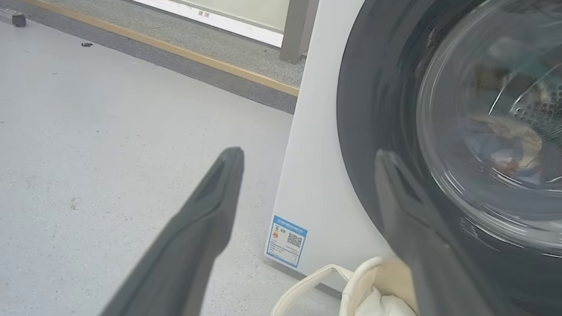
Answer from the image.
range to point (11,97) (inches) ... 44
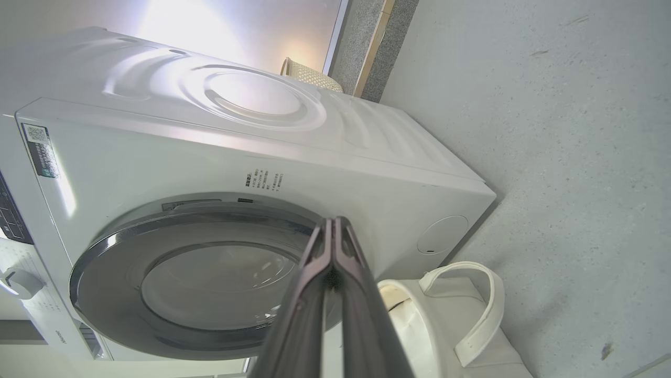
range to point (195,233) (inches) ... 14
